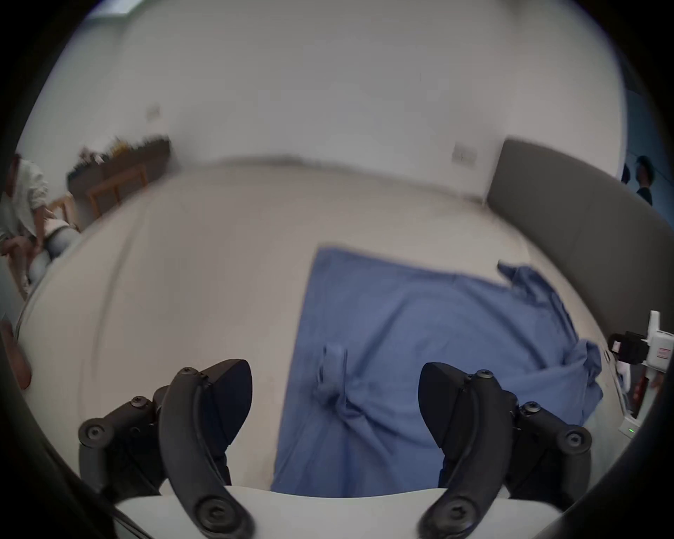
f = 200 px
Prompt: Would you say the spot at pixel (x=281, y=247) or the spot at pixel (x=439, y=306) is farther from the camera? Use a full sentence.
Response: Between the spot at pixel (x=439, y=306) and the spot at pixel (x=281, y=247), the one that lies farther from the camera is the spot at pixel (x=281, y=247).

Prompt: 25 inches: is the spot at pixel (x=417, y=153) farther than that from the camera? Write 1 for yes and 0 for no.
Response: 1

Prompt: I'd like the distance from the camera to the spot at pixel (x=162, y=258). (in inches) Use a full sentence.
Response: The spot at pixel (x=162, y=258) is at a depth of 12.4 inches.

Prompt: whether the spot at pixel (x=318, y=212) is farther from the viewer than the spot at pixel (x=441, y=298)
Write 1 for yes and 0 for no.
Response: 1

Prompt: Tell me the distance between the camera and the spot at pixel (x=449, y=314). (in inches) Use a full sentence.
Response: Along the camera's viewing axis, the spot at pixel (x=449, y=314) is 11.7 inches out.

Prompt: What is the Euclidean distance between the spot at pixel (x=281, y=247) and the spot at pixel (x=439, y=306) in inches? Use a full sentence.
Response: Going straight from the spot at pixel (x=281, y=247) to the spot at pixel (x=439, y=306) covers 12.5 inches.

